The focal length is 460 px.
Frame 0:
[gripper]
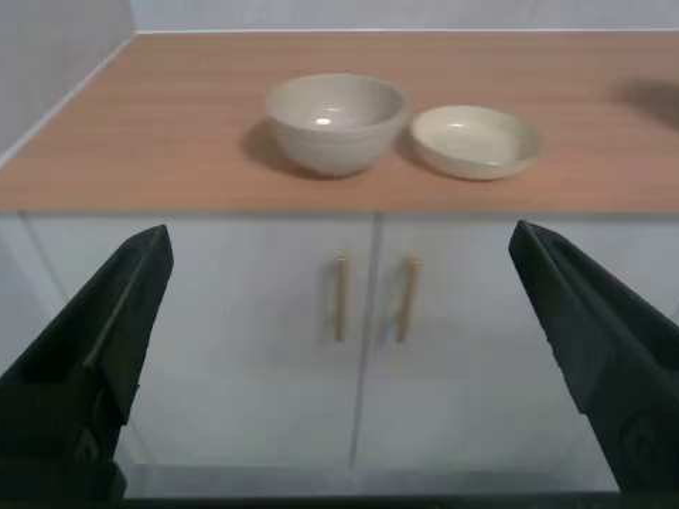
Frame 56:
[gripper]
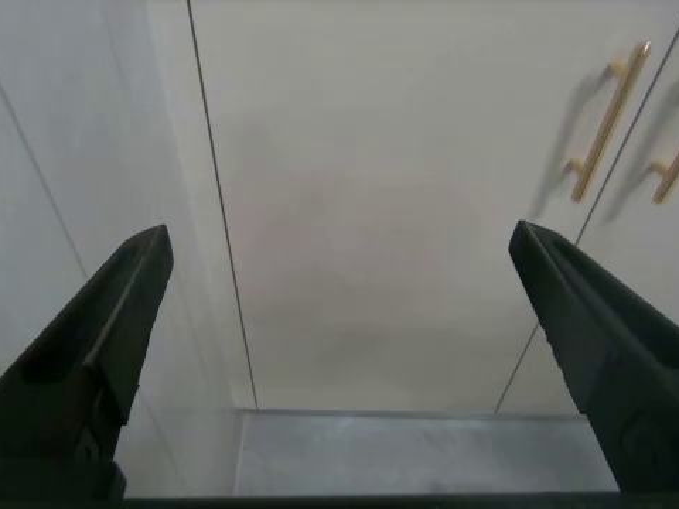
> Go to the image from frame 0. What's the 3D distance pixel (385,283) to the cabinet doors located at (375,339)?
11.9 cm
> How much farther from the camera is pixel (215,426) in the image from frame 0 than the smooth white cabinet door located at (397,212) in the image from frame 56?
35.5 cm
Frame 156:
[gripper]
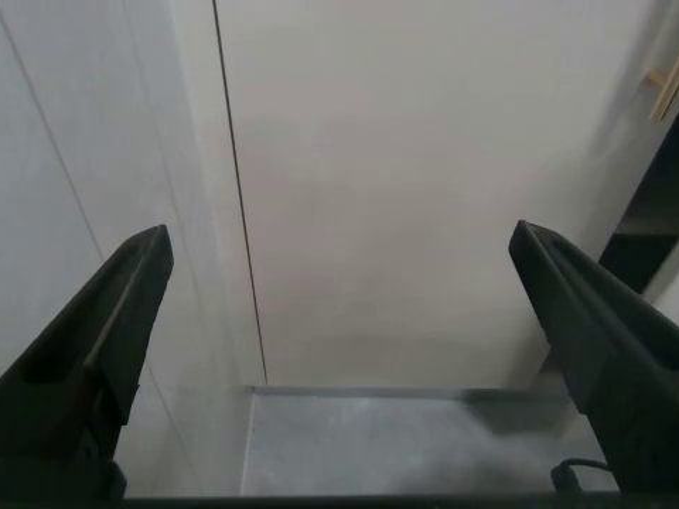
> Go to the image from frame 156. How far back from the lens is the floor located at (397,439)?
72.3 cm
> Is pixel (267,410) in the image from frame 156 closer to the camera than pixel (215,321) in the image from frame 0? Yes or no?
No
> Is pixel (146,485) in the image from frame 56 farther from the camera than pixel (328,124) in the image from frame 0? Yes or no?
No
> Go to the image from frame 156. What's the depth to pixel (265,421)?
71.4 cm
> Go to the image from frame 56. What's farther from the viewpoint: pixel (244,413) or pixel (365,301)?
Pixel (244,413)
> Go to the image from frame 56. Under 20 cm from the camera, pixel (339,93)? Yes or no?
No
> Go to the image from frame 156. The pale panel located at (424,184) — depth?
45.4 cm
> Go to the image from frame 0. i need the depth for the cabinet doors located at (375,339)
65.0 cm
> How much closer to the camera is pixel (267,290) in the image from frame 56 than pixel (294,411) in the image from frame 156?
16.5 cm
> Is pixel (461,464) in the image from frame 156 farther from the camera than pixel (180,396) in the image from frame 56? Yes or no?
Yes
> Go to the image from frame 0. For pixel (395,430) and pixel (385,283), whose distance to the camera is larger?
Pixel (395,430)
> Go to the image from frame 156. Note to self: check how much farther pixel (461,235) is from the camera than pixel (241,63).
14.0 cm
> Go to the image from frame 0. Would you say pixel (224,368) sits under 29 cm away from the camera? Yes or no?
No
